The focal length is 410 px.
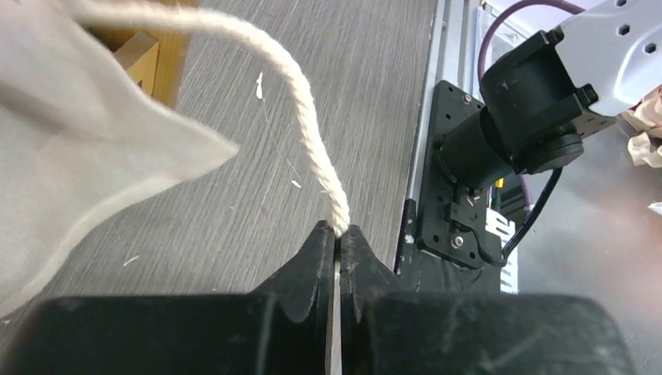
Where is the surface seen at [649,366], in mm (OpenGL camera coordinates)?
(335, -188, -414)

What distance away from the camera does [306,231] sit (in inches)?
11.84

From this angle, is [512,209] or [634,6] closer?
[634,6]

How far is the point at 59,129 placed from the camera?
13.7cm

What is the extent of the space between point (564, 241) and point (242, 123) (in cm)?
36.3

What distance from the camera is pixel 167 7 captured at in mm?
175

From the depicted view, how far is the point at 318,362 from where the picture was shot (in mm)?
62

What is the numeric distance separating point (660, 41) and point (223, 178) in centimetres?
28.2

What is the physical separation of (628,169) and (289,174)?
533mm

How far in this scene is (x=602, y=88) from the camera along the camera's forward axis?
0.246 meters

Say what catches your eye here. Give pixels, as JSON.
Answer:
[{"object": "thin white string", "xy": [317, 154]}]

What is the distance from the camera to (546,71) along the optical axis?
270 mm

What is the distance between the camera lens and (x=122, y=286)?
234 millimetres

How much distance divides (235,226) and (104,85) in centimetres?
15.7

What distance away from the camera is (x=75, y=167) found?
14.7 centimetres

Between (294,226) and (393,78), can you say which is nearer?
(294,226)

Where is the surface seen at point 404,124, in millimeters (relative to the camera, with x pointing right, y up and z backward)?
(72, 61, -394)

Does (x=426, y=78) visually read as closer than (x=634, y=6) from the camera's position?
No
